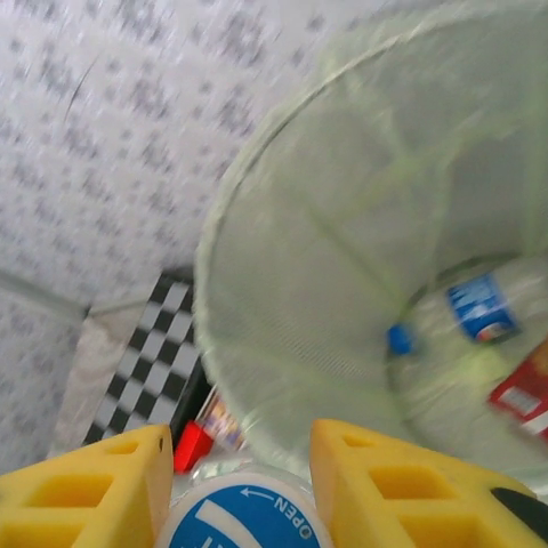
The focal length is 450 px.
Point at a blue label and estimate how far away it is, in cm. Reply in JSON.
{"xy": [477, 301], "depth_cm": 39.3}
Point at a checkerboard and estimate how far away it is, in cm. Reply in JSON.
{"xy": [158, 381], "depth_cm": 63.4}
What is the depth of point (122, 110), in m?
0.456
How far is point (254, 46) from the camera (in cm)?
37.6
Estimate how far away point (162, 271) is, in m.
0.744
